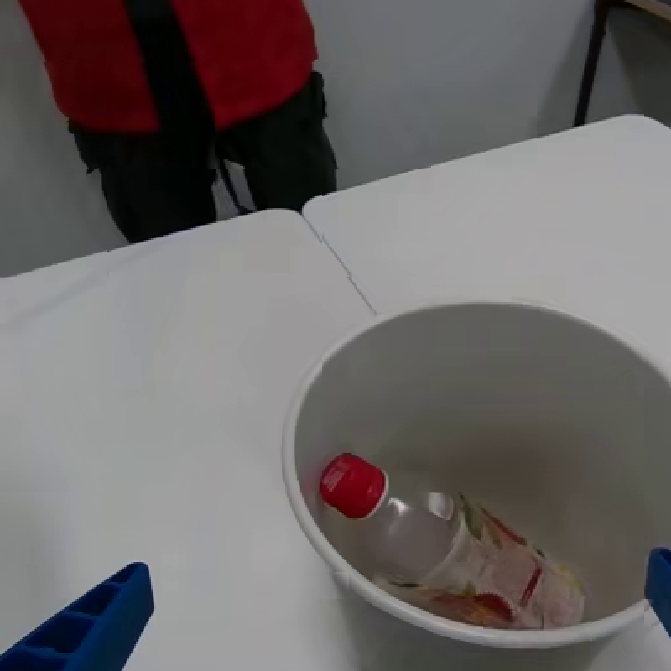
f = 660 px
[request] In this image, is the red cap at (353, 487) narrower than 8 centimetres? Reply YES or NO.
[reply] YES
